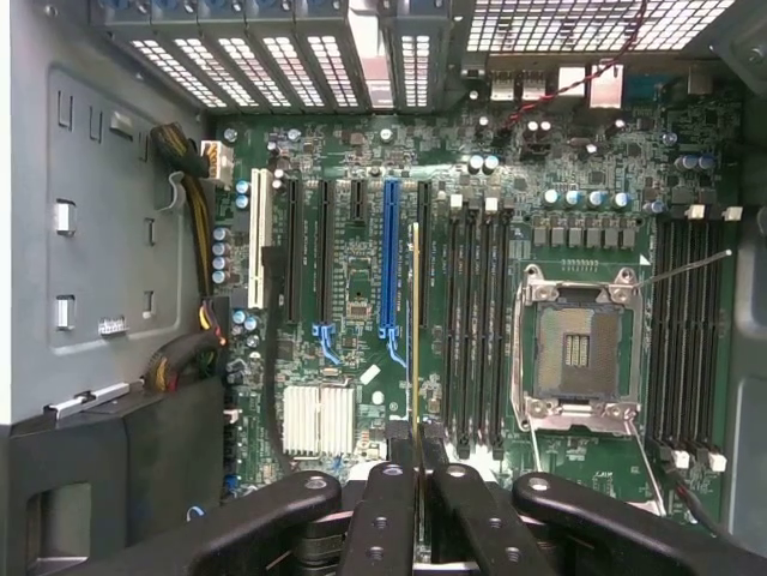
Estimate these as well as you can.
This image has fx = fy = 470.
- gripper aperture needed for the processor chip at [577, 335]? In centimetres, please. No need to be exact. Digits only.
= 5
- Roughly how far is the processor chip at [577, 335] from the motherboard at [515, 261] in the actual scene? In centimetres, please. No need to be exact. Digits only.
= 6
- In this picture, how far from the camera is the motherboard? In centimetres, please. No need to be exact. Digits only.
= 29
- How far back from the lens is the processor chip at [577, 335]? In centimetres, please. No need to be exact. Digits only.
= 29
